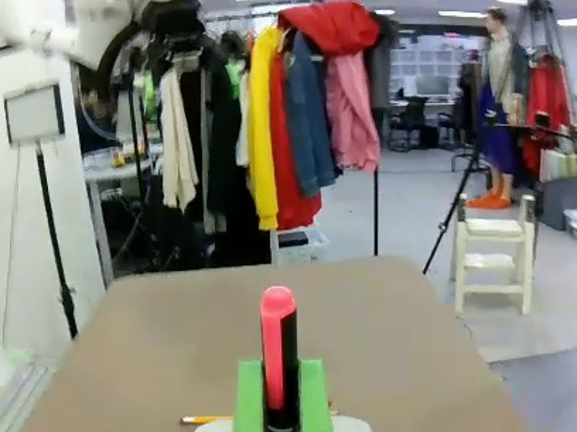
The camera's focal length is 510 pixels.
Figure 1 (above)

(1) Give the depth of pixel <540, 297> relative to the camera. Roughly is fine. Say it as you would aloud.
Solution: Two hundred eighty centimetres
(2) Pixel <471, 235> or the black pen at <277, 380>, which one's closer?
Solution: The black pen at <277, 380>
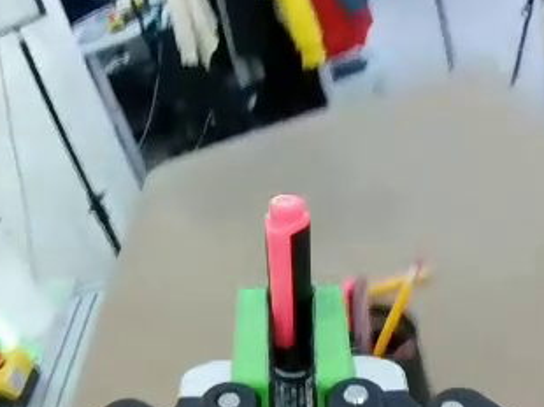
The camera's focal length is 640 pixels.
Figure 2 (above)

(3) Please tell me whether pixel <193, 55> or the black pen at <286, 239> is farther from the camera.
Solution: Pixel <193, 55>
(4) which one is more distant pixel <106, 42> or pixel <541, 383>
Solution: Pixel <106, 42>
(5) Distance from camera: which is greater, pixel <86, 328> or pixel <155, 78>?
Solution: Pixel <155, 78>
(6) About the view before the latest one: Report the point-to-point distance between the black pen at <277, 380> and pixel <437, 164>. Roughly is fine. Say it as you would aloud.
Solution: Five hundred seventy-two centimetres
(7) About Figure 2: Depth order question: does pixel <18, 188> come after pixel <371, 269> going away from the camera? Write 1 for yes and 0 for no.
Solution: 1
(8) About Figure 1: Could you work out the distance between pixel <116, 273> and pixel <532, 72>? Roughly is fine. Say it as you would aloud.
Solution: Three hundred seventy-six centimetres
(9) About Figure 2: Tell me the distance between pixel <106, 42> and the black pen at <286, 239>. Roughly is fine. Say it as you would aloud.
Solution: Two hundred ninety-seven centimetres
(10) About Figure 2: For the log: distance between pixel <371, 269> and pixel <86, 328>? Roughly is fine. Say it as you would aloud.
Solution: Fifty-two centimetres
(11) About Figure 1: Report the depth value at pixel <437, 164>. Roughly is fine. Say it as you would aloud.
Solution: Five hundred fifty-seven centimetres
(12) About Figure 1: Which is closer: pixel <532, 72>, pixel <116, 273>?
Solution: Pixel <116, 273>
